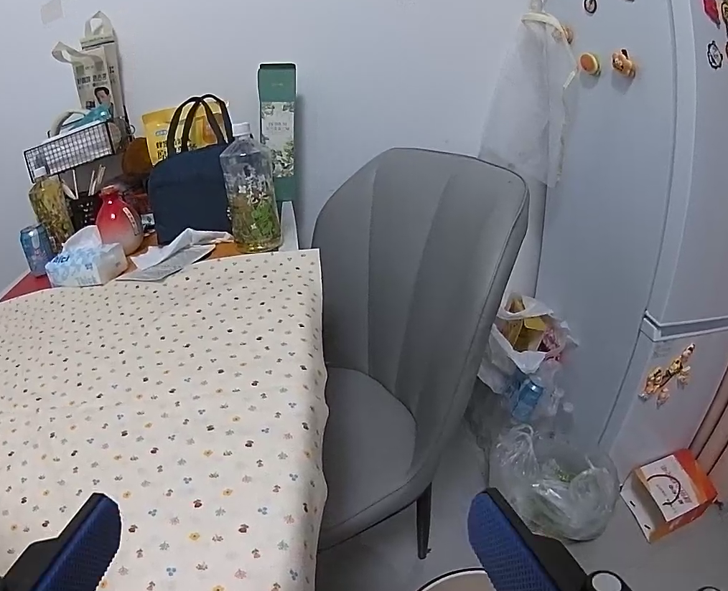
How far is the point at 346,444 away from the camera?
2.453ft

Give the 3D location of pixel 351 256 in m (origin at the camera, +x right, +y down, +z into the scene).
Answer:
(-0.024, -0.079, 0.886)

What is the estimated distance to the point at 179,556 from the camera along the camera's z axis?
0.252 metres

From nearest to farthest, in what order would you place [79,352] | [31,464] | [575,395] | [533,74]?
[31,464], [79,352], [533,74], [575,395]

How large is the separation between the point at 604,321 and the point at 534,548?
1.104 metres

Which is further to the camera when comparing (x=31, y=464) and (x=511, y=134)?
(x=511, y=134)

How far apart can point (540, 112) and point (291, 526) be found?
1.199 metres

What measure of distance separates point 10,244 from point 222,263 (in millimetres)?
920

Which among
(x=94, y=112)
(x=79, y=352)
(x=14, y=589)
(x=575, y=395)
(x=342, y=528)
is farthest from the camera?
(x=575, y=395)

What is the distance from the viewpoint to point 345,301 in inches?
35.87

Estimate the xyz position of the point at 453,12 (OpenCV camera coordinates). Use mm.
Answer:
(267, -764, 991)

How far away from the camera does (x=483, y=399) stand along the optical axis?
128.4 centimetres

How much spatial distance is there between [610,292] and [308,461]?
3.054ft

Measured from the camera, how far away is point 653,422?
0.966 m

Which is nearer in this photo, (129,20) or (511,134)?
(129,20)

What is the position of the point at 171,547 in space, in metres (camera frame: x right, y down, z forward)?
(-0.136, 0.181, 0.258)

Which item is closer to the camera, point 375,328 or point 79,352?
point 79,352

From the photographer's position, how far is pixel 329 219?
0.896 meters

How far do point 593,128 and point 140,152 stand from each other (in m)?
1.123

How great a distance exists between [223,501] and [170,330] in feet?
0.983

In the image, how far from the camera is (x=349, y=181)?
0.889m

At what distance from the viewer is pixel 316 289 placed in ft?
2.140

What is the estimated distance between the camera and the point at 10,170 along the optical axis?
95.5 centimetres
